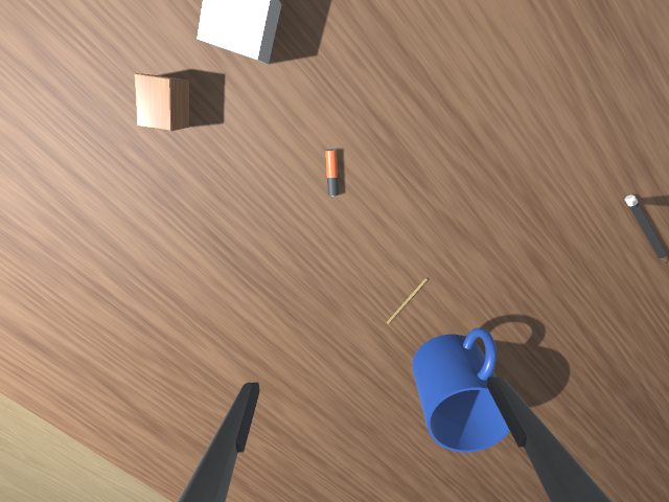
I'd like the distance from the camera to the mug @ <452, 374>.
0.385 m.
I'd like the distance from the camera to the pencil @ <646, 227>.
0.381 m.
I'd like the distance from the camera to the battery @ <331, 173>.
0.363 m.
I'd like the distance from the camera to pixel <112, 75>.
0.343 m.
I'd like the distance from the camera to pixel <364, 238>.
0.400 m.
I'd like the distance from the camera to pixel <557, 234>.
0.394 m.
